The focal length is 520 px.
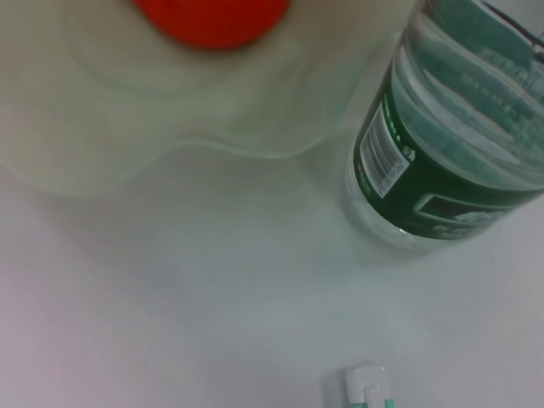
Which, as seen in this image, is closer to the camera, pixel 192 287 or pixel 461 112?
pixel 461 112

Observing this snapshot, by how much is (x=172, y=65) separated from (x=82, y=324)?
11.8 centimetres

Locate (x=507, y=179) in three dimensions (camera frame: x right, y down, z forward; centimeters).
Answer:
(6.1, -0.7, 13.2)

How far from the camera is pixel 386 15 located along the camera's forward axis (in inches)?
9.48

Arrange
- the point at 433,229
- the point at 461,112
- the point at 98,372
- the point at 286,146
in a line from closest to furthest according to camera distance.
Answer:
the point at 461,112
the point at 433,229
the point at 98,372
the point at 286,146

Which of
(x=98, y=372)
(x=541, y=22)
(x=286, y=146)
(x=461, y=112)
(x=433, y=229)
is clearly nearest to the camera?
(x=541, y=22)

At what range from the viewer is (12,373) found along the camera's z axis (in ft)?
0.642

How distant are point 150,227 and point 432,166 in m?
0.120

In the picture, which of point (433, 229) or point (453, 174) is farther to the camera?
point (433, 229)

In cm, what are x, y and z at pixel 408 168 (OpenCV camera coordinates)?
(4.1, -1.1, 14.9)

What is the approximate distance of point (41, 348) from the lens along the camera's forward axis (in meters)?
0.199

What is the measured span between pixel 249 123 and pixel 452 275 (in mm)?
106

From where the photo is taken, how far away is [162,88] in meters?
0.232

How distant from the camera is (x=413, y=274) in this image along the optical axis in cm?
20.9

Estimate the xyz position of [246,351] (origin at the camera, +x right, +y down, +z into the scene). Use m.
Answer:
(-0.008, 0.056, 0.199)

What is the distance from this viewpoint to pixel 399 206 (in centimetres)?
17.0

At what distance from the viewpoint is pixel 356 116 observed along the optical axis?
229 mm

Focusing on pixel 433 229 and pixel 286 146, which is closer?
pixel 433 229

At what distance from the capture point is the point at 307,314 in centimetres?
20.4

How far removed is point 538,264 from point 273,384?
0.117m

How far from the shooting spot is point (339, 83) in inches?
9.16

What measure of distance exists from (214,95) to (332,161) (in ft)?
0.198

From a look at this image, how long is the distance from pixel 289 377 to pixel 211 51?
146 millimetres
